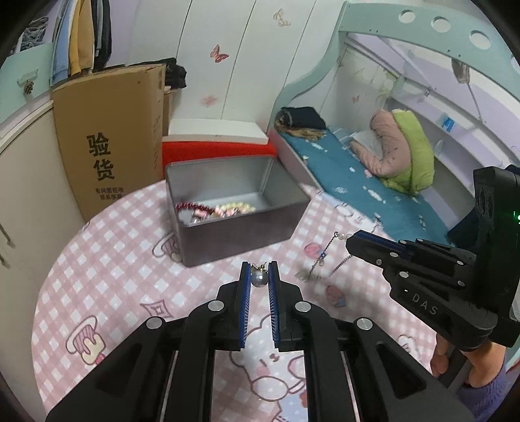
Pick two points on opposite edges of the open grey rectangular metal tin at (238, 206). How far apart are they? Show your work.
Actual size ≈ 11.7 cm
Edge pixels: (226, 157), (250, 251)
Apparent size = √((250 - 226)² + (251 - 157)²) = 97 px
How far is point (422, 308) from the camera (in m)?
0.080
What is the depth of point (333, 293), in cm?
21.8
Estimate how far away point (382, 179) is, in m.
1.246
